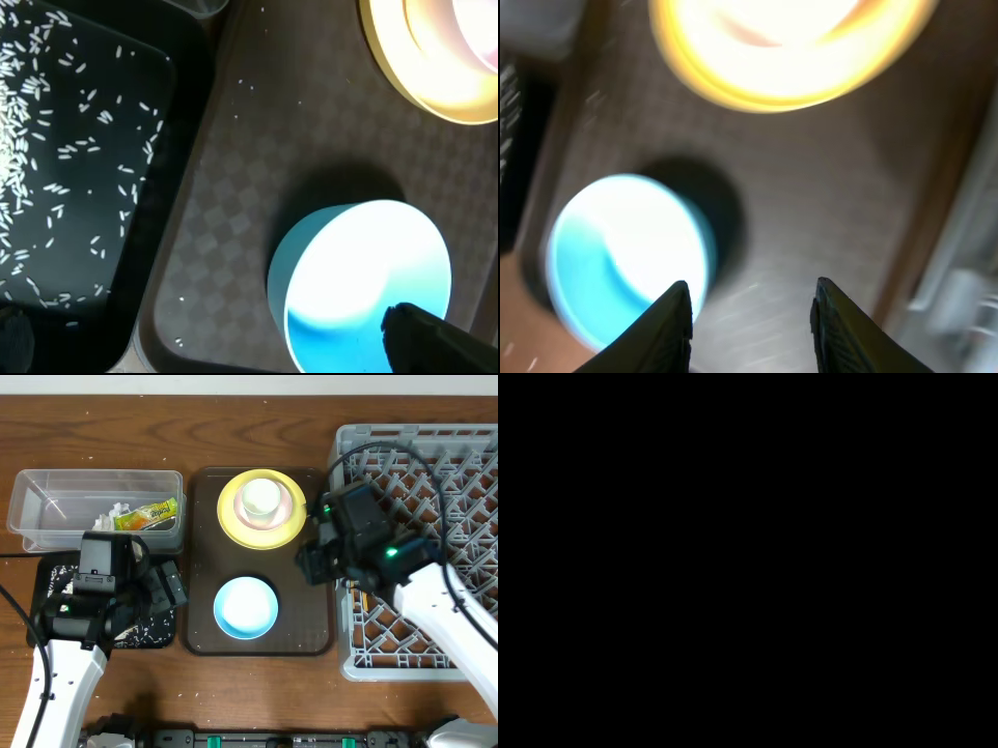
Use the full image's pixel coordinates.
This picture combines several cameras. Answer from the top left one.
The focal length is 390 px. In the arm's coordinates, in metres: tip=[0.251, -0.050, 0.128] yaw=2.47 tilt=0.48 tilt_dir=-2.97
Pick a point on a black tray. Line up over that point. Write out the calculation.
Black tray: at (166, 128)
Where the gripper would land: (124, 224)
Offset right in the picture ~ 0.024 m
Offset up in the picture ~ 0.055 m
Picture right, in the arm's axes = (cos(yaw), sin(yaw)) = (cos(2.47), sin(2.47)) = (-0.783, 0.622)
Picture up, in the arm's axes = (-sin(yaw), cos(yaw)) = (-0.622, -0.783)
Move = offset right * picture right + offset up * picture up = 0.024 * (-0.783, 0.622) + 0.055 * (-0.622, -0.783) = (-0.053, -0.028) m
New position = tip + move = (0.251, -0.050) + (-0.053, -0.028) = (0.198, -0.078) m
Length of the move = sqrt((-0.053)**2 + (-0.028)**2) = 0.060 m
Lined up before the move (within 0.02 m)? 0.060 >= 0.02, so no
